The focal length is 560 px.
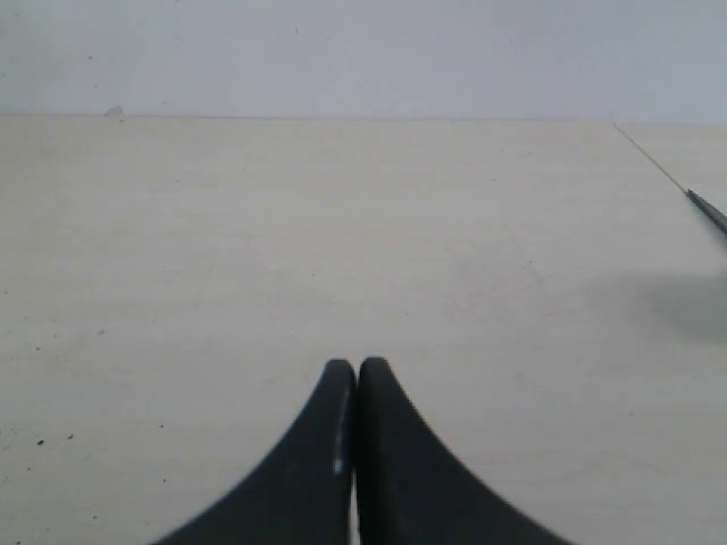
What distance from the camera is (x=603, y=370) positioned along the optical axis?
349 millimetres

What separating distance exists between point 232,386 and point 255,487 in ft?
0.887

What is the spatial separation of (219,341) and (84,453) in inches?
3.83

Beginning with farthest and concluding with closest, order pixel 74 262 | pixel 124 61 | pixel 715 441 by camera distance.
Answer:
pixel 124 61, pixel 74 262, pixel 715 441

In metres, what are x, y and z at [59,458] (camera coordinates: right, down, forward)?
(-0.154, 0.107, 0.288)

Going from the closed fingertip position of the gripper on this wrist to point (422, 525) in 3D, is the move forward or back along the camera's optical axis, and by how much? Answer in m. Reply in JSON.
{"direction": "back", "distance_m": 0.058}

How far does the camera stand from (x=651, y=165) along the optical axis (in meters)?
0.588

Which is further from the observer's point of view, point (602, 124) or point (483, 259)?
point (602, 124)

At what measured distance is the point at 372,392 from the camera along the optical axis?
3.91 inches

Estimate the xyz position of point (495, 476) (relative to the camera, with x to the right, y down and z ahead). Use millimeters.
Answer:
(68, 116, 287)

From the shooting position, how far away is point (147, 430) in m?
0.303

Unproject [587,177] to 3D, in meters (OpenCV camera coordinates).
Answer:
(0.226, -0.070, 0.562)

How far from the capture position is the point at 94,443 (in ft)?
0.969

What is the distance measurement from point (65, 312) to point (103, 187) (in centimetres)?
17.5

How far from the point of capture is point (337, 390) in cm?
9.9

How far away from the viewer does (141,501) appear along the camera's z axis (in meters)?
0.270

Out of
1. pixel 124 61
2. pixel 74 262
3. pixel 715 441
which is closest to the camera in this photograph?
pixel 715 441

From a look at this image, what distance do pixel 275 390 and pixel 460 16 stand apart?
455 millimetres

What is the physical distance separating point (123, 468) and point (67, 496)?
0.026 metres

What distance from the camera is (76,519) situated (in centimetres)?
26.2

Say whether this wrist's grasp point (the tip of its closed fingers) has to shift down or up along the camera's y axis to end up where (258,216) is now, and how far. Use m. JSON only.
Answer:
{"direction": "up", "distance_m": 0.059}

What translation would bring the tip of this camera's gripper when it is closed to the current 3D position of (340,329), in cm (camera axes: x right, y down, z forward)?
(-1.4, 2.3, 25.1)

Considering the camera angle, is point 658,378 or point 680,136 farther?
point 680,136

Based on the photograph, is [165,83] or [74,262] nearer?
[74,262]

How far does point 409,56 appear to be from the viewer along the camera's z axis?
0.624 metres

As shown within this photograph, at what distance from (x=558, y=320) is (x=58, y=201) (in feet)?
1.393

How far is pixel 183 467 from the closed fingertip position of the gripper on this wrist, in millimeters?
204
